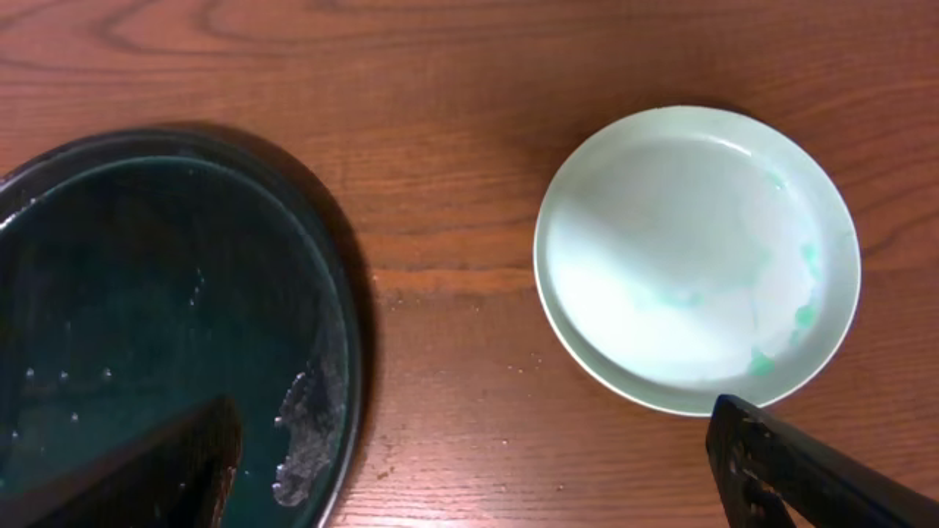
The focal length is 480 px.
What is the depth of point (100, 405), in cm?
32.6
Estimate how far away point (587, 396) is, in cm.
29.8
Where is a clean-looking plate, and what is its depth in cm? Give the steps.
Location: (699, 254)
Endpoints: (534, 261), (859, 261)
Size in pixels = 859 − 534 = 325 px
Real size ≈ 19.0 cm
Distance from the camera = focal length × real size ÷ size in pixels = 480 × 19.0 ÷ 325 = 28.1 cm
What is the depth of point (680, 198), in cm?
30.9
